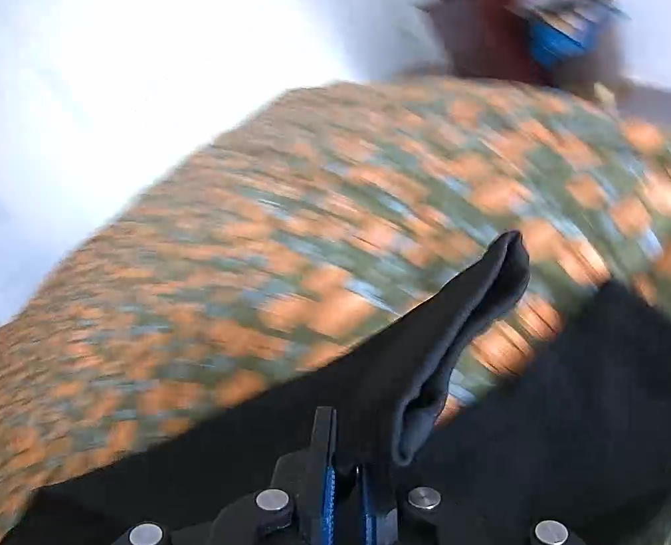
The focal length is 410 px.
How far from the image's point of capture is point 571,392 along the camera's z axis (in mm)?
189

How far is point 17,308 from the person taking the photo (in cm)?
205.8

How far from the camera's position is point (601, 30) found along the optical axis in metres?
1.11

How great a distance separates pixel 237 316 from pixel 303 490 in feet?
1.32

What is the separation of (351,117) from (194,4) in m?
1.76

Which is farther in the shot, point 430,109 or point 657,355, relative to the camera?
point 430,109

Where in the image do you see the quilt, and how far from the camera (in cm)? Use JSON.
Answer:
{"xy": [219, 282], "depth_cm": 55.8}

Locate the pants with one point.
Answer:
(444, 361)

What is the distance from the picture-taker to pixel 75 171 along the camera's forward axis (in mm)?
1945

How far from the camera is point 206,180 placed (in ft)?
3.54

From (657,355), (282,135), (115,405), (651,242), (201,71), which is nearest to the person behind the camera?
(657,355)

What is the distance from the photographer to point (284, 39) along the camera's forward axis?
2072mm

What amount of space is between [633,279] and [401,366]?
208 millimetres

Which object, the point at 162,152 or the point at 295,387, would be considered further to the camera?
the point at 162,152

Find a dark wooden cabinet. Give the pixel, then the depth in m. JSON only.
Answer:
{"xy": [478, 29], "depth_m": 1.408}

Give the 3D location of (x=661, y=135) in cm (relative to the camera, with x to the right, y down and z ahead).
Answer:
(32.7, -15.1, 30.1)

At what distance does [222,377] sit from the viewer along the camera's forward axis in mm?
400

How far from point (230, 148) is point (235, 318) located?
0.93 metres

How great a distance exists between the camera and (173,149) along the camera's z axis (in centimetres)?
212.2

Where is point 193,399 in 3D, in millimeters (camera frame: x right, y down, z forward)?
(-152, 132, 401)
